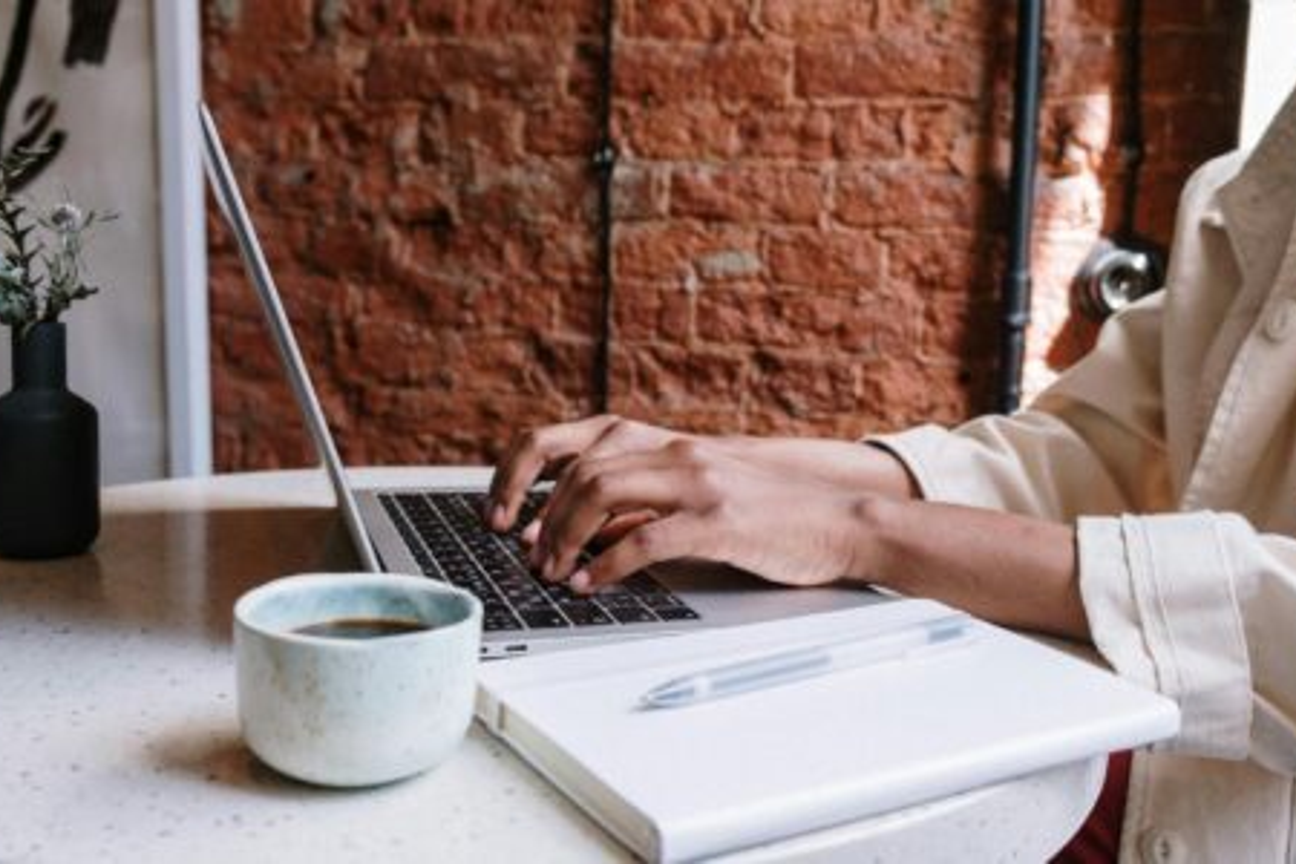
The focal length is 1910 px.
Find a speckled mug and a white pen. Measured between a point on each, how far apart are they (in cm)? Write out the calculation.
Speckled mug: pixel (355, 678), depth ≈ 66.9 cm
White pen: pixel (804, 663), depth ≈ 76.3 cm
Gap across the image ≈ 16.2 cm
Depth gap = 76.3 − 66.9 = 9.4 cm
Distance = √(gap across the image² + depth gap²) = √(16.2² + 9.4²) = 18.7 cm
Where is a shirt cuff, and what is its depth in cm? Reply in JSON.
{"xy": [1173, 620], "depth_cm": 83.5}
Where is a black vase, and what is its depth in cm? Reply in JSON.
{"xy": [38, 456], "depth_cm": 96.5}
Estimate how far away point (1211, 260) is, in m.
1.15
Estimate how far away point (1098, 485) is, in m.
1.19
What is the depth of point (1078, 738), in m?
0.72
